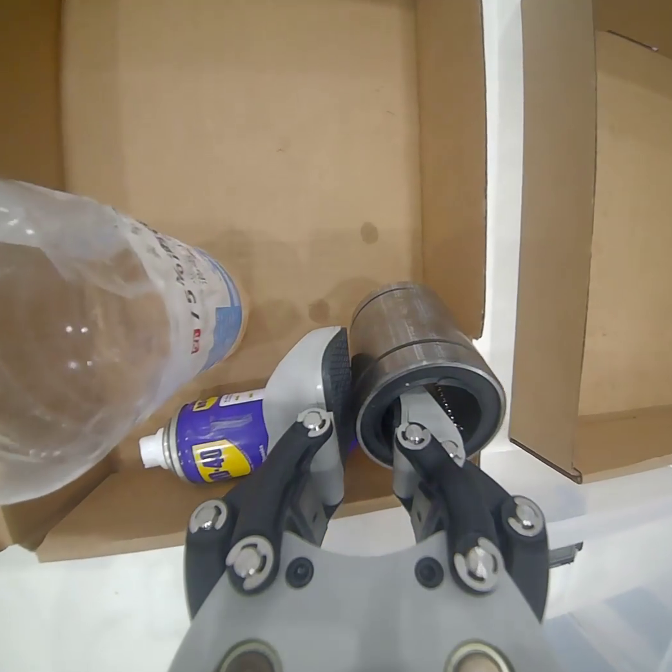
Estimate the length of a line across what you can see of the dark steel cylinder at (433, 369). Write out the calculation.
Physical span ≈ 5.0 cm
Edges: (353, 378), (486, 364)
Span in the image = √((486 - 353)² + (378 - 364)²) = 134 px
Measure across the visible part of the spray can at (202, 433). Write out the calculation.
Physical span ≈ 4.2 cm
Edges: (198, 400), (209, 482)
Span in the image = √((209 - 198)² + (482 - 400)²) = 83 px
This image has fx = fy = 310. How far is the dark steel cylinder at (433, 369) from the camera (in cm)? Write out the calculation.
Depth = focal length · physical span / span in the image = 310 · 5.0 / 134 = 11.6 cm
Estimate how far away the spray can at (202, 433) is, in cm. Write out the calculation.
Depth = focal length · physical span / span in the image = 310 · 4.2 / 83 = 15.7 cm
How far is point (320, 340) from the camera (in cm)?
11.9
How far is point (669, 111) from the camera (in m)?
0.225
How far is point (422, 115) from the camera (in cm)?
18.0
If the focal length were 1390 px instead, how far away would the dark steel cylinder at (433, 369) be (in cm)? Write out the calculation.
Depth = focal length · physical span / span in the image = 1390 · 5.0 / 134 = 51.9 cm
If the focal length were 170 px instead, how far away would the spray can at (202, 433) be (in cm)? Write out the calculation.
Depth = focal length · physical span / span in the image = 170 · 4.2 / 83 = 8.6 cm
